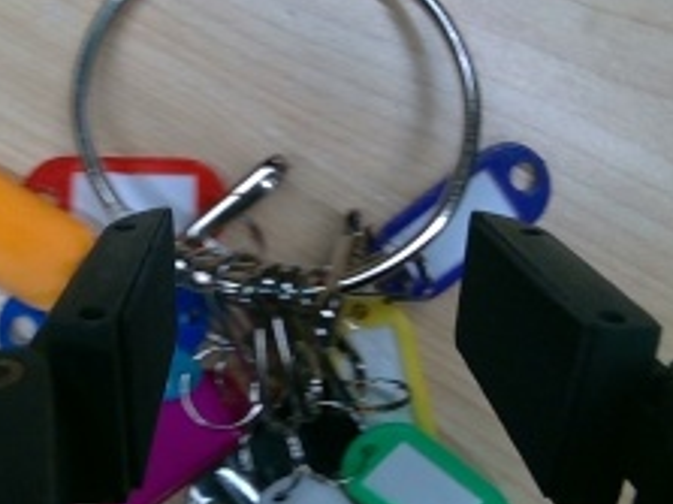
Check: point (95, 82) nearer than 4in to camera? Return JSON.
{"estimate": false}
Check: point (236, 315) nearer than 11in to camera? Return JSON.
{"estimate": true}
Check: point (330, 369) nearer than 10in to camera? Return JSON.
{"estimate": true}
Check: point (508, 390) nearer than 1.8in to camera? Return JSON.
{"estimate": false}
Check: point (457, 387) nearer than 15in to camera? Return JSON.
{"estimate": true}
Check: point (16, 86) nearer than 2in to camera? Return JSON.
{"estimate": false}
